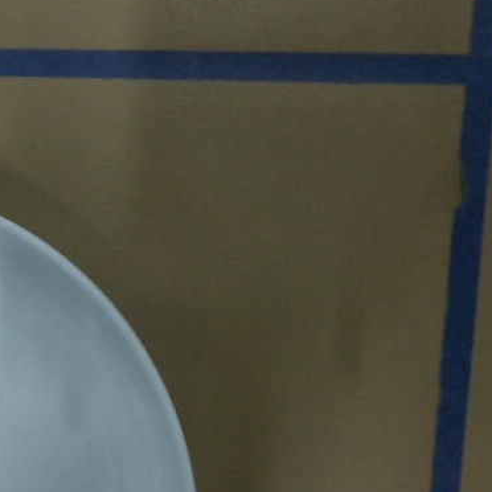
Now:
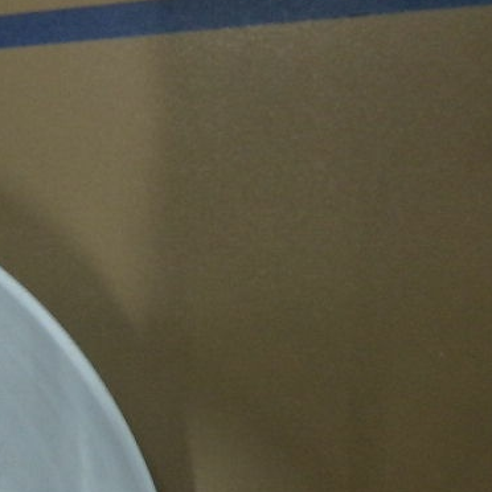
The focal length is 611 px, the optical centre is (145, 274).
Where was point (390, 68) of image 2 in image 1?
[374, 125]
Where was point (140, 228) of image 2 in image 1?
[171, 231]
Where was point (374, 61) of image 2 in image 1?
[362, 119]
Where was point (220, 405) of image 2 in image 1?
[223, 370]
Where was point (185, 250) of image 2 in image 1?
[205, 252]
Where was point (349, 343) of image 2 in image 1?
[323, 330]
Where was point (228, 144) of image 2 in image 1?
[245, 172]
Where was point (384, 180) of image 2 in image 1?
[360, 211]
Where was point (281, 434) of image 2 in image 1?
[266, 393]
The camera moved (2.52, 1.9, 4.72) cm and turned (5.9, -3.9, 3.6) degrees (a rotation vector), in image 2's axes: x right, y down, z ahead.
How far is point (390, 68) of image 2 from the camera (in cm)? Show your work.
Match in image 1: (374, 125)
Lens distortion: small
With the camera's turn undone = (374, 125) rotated by (-5.9, 3.9, -3.6) degrees = (409, 172)
Parallax in y = 172 - 68 = 104 px
Pixels from centre = 172 - 274 = -102 px
Depth = (focal length · move down - pixels from centre · move ahead) / parallax = (611 · 1.9 - (-102) · 4.72) / 104 = (1160.9 - (-481.44)) / 104 = 1642.34 / 104 = 15.8 cm
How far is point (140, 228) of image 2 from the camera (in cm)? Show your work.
Match in image 1: (171, 231)
Lens distortion: small
With the camera's turn undone = (171, 231) rotated by (-5.9, 3.9, -3.6) degrees = (212, 291)
Parallax in x = 212 - 140 = 72 px
Pixels from centre = 212 - 145 = 67 px
Depth = (focal length · move right - pixels from centre · move ahead) / parallax = (611 · 2.52 - 67 · 4.72) / 72 = (1539.72 - 316.24) / 72 = 1223.48 / 72 = 17.0 cm
